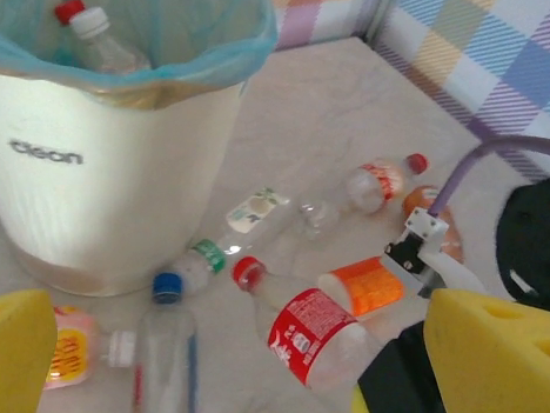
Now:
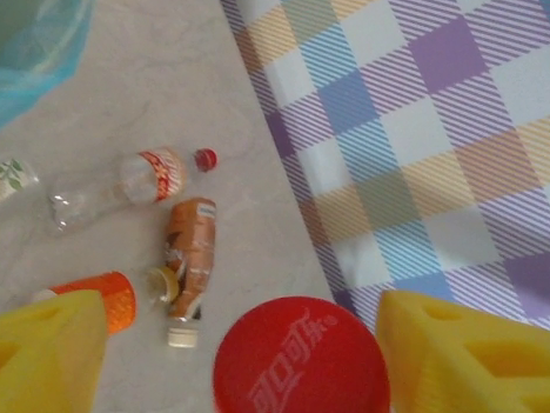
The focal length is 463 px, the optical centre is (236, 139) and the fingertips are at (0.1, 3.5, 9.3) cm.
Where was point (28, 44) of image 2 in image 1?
[251, 32]
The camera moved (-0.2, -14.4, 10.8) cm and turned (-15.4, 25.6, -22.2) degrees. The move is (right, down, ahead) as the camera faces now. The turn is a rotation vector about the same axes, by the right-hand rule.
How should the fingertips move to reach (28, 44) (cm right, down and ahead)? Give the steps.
In image 1: (251, 32)
Lens distortion: small
Corrected for the turn = (251, 32) rotated by (15.4, -25.6, 22.2) degrees = (103, -151)
Parallax in y = -151 − 44 = -195 px
Pixels from centre = -151 − 139 = -290 px
Depth = (focal length × move down − pixels from centre × move ahead) ÷ parallax = (463 × (-14.4) − (-290) × 10.8) ÷ (-195) = (-6667.2 − (-3132)) ÷ (-195) = -3535.2 ÷ (-195) = 18.1 cm
Right of the camera = (x − centre x) × depth ÷ focal length = (28 − 236) × 18.1 ÷ 463 = -8.1 cm
Down from the camera = (y − centre y) × depth ÷ focal length = (44 − 139) × 18.1 ÷ 463 = -3.7 cm
From the fingertips = (right, down, depth) − fingertips = (-8.1, -3.7, 18.1) − (0.1, 3.5, 9.3) = (-8.2, -7.2, 8.8) cm
Between the fingers? no
